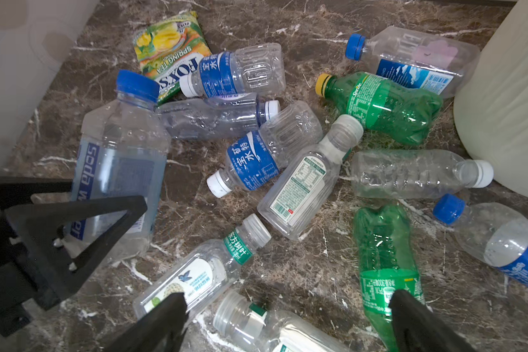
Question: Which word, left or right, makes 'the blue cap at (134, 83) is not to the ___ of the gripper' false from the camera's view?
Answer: left

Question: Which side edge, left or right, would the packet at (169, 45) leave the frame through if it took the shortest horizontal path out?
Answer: left

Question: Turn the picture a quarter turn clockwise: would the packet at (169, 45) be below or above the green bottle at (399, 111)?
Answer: above

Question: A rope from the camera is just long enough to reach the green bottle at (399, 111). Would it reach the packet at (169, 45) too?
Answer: no

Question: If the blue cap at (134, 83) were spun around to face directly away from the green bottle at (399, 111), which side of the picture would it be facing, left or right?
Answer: left

